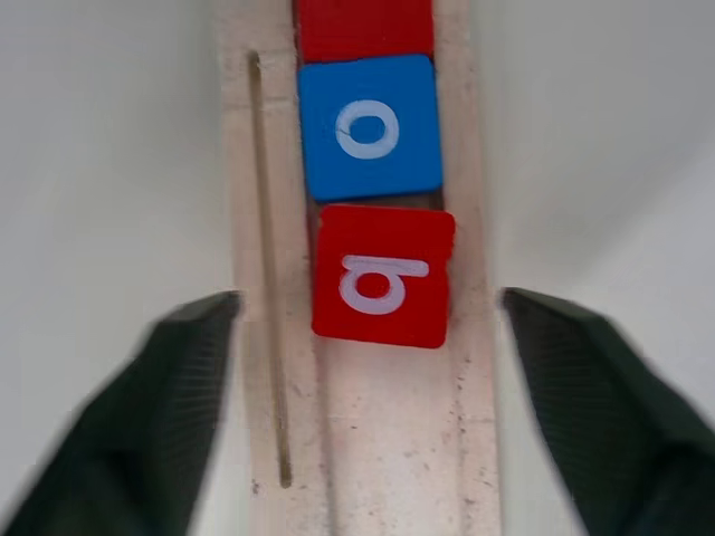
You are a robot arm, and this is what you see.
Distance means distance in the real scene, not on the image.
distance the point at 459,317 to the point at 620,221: 5.0 cm
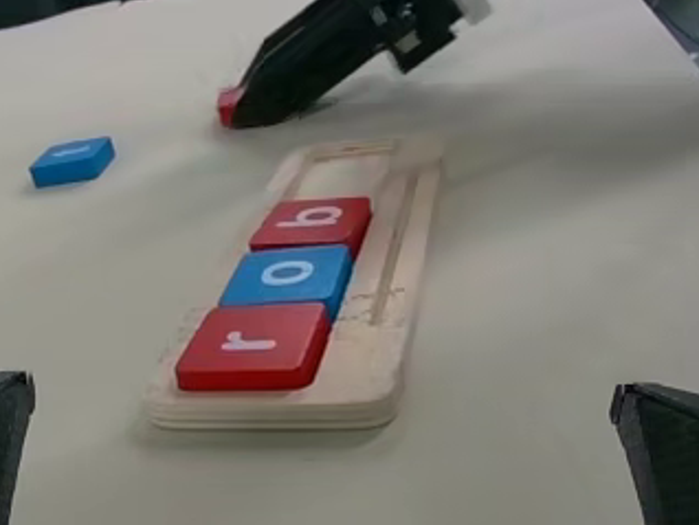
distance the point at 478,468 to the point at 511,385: 3.0 cm
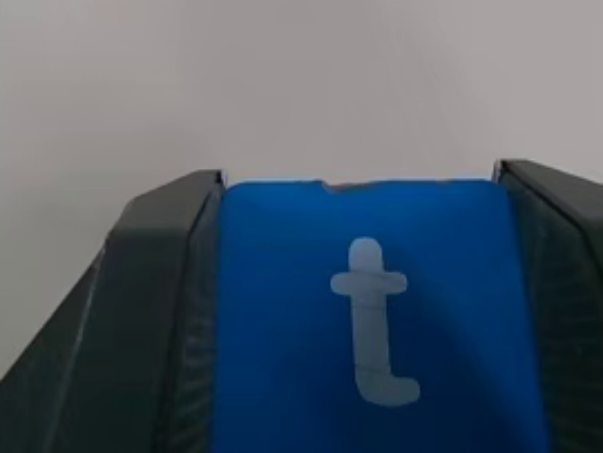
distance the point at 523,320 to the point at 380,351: 1.5 cm
